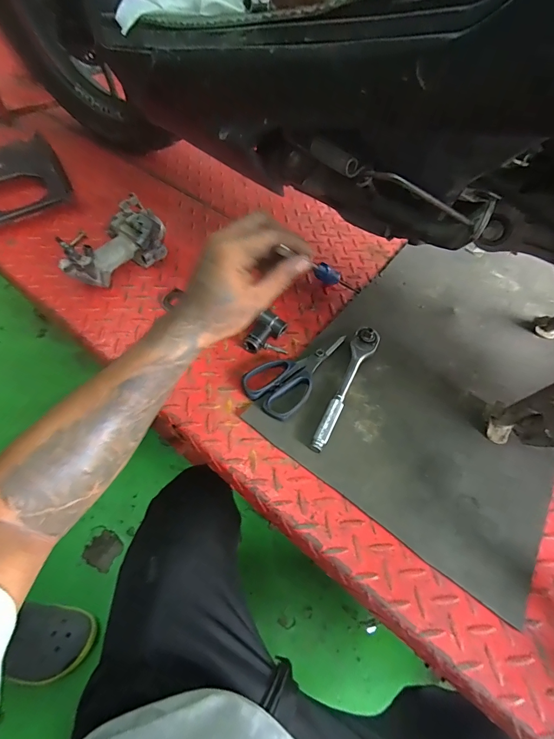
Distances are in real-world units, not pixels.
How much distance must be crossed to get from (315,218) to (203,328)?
470 mm

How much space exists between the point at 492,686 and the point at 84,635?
2.469ft

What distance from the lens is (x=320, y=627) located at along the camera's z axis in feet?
2.53

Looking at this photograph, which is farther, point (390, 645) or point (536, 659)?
point (390, 645)

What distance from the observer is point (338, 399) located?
0.43 meters

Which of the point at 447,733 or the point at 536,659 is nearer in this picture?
the point at 536,659

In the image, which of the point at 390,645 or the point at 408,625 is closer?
the point at 408,625

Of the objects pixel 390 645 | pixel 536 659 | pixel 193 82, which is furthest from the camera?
pixel 390 645

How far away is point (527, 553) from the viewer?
1.158 ft

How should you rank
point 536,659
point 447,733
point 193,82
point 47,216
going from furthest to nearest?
point 47,216 > point 447,733 > point 193,82 > point 536,659

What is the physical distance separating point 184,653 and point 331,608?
1.504ft

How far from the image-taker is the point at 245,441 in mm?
405

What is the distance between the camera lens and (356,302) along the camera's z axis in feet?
1.81

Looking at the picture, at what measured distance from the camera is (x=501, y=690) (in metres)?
0.29

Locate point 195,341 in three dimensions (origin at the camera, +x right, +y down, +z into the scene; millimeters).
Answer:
(-76, -26, 326)

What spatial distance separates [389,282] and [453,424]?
26.7 cm

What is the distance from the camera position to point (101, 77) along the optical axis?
71.0 centimetres

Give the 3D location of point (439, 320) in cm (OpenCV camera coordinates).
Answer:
(25.4, -7.7, 54.9)

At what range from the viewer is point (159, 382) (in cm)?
32.8

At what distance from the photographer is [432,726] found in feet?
1.58

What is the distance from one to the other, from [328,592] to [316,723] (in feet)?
1.20

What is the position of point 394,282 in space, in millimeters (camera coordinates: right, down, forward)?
(198, -147, 592)

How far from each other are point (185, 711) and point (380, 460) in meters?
0.31
